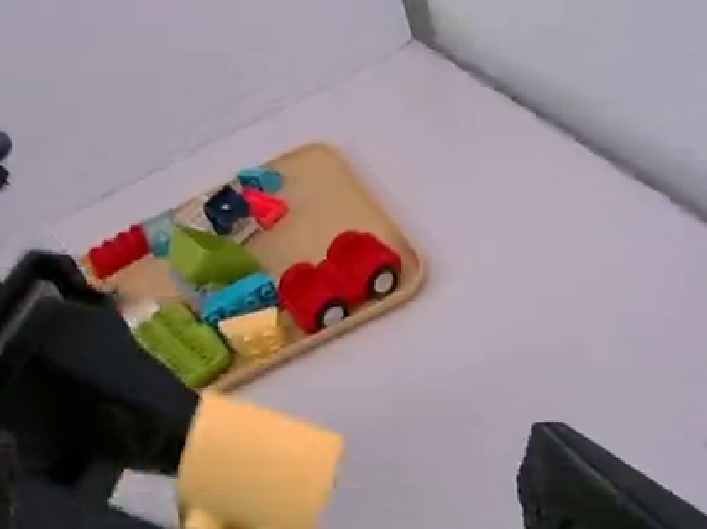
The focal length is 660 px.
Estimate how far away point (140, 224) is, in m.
0.689
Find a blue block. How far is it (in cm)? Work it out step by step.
Location: (237, 298)
Opposite edges: (200, 308), (274, 287)
Apparent span = sqrt((274 - 200)**2 + (308 - 287)**2) = 77 px
True span ~ 6.3 cm
Distance = focal length * true span / apparent span = 660 * 6.3 / 77 = 54.0 cm
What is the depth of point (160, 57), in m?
0.760
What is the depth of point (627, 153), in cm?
55.5
